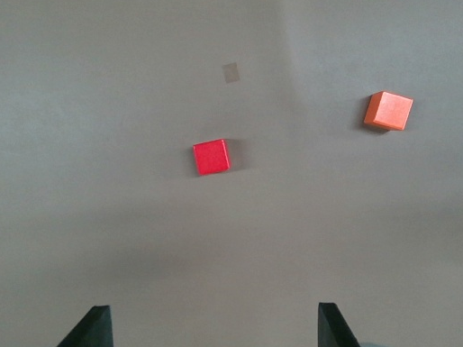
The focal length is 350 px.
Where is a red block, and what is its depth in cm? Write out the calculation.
Pixel: (211, 154)
Edge pixels: (196, 160), (227, 154)
Size in pixels = sqrt((227 - 196)^2 + (160 - 154)^2) = 32 px
True size: about 5.1 cm
Distance = focal length * true size / size in pixels = 350 * 5.1 / 32 = 55.8 cm
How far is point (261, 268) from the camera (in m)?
0.61
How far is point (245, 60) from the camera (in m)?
0.57
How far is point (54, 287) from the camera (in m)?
0.63
